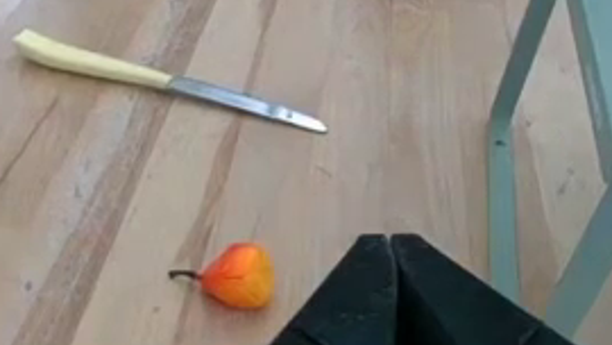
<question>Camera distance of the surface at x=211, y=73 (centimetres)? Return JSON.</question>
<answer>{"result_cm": 50.2}</answer>
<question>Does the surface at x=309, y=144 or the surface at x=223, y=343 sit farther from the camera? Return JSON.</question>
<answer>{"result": "surface at x=309, y=144"}</answer>
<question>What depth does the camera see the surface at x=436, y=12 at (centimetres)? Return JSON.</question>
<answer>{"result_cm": 60.2}</answer>
